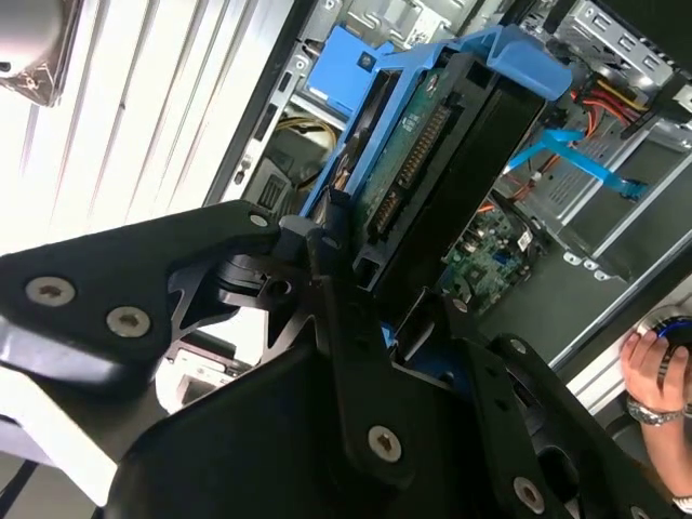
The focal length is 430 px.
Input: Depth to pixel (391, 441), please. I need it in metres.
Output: 0.065 metres from the camera.
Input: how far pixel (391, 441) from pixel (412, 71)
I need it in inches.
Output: About 5.0 inches apart.
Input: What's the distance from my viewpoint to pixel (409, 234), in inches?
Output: Looks like 4.9 inches.
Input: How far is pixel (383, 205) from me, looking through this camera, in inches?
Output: Maybe 5.1 inches.
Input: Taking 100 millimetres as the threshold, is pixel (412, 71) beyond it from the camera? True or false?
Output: true
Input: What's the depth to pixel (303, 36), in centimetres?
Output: 25.9 centimetres.
